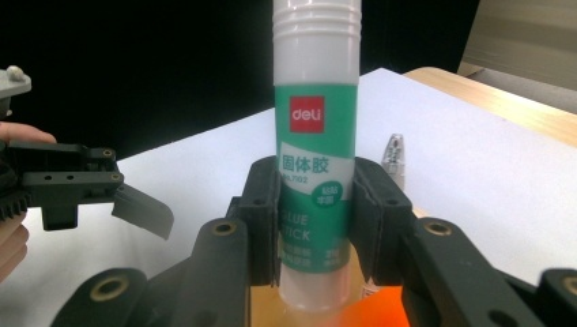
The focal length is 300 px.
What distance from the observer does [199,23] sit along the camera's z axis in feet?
2.338

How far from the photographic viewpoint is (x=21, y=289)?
23.1cm

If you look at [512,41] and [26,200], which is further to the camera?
[512,41]

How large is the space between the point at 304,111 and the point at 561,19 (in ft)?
5.055

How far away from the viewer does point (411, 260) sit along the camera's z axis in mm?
68

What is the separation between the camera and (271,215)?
0.074 m

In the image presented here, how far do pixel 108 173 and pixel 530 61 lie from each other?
162.4cm

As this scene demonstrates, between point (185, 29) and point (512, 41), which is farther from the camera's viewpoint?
point (512, 41)

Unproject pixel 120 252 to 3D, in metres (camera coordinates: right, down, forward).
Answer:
(-0.141, 0.075, 0.247)

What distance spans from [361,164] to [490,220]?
18.7 cm

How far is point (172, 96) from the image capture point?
30.28 inches

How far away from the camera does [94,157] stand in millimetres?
188

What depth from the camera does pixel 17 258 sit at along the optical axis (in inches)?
7.32

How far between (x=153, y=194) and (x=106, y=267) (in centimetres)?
8.4

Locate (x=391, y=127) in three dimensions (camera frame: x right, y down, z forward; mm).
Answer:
(118, -41, 339)

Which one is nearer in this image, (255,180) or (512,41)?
(255,180)

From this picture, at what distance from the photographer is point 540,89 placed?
4.650ft
